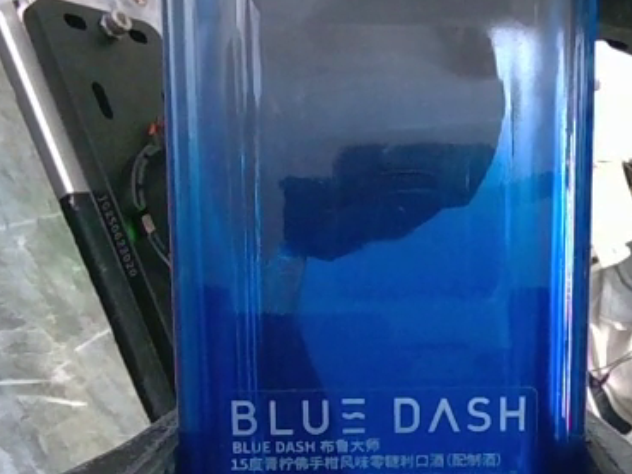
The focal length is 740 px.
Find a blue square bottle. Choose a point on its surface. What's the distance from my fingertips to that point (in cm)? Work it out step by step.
Where the fingertips would meet: at (396, 404), depth ≈ 14.9 cm
Blue square bottle: at (381, 23), depth ≈ 9.4 cm
Ahead = object depth - fingertip depth = 9.4 - 14.9 = -5.5 cm
Right of the fingertips ≈ 0.0 cm
Down from the fingertips ≈ -5.5 cm
Total distance = √(ahead² + right² + down²) = √((-5.5)² + 0.0² + (-5.5)²) = 7.8 cm
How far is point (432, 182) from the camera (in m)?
0.097
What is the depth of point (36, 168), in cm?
27.2
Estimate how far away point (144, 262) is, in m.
0.290
